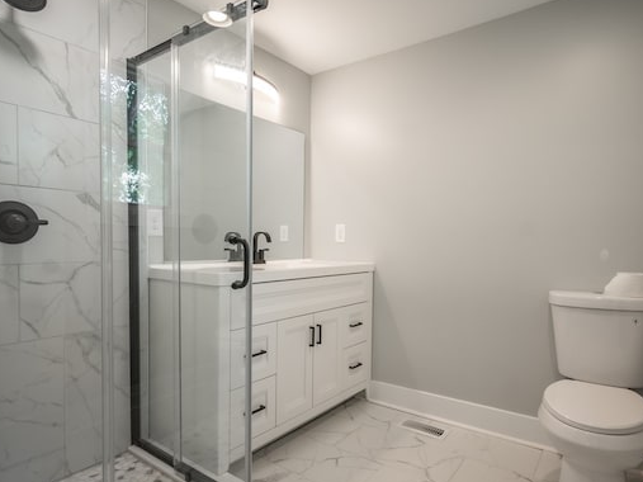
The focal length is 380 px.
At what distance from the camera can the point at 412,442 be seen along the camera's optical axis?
1.90 meters

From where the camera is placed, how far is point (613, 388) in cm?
144

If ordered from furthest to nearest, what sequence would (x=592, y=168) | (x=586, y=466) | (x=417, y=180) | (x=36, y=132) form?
(x=417, y=180) → (x=592, y=168) → (x=36, y=132) → (x=586, y=466)

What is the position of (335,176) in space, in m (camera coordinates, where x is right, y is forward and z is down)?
(0.10, 2.62, -0.44)

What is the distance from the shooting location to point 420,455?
5.81 feet

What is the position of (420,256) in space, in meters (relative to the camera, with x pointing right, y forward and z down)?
(0.60, 2.25, 0.10)

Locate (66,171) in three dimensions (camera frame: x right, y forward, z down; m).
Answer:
(-0.95, 1.51, -0.26)

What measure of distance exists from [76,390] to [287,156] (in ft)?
5.73

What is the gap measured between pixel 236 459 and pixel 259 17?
2134 mm

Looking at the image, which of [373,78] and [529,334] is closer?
[529,334]

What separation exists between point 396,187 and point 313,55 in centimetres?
100

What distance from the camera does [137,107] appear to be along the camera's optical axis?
5.55ft

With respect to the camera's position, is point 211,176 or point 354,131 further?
point 354,131

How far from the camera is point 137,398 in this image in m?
1.64

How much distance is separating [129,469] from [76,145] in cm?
132

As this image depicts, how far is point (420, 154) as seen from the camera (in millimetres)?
2259

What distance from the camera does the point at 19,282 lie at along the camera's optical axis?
4.61 feet

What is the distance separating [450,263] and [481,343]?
1.55 ft

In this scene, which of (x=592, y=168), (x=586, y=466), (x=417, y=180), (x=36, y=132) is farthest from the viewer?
(x=417, y=180)

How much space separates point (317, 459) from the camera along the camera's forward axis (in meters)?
1.77

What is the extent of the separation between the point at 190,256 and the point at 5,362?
694mm

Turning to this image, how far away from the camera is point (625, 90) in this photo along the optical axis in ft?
5.48

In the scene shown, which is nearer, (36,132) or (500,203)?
(36,132)
